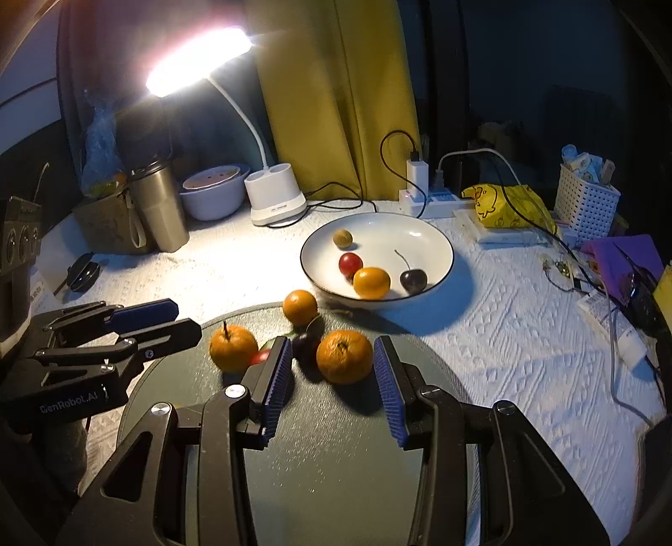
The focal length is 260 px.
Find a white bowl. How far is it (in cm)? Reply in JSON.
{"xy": [379, 234], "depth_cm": 34.9}
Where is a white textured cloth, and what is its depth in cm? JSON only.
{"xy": [516, 340], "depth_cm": 19.8}
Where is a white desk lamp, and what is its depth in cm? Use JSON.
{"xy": [276, 198], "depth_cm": 44.6}
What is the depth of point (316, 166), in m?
0.448
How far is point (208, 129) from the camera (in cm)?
45.4
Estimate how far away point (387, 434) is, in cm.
15.7
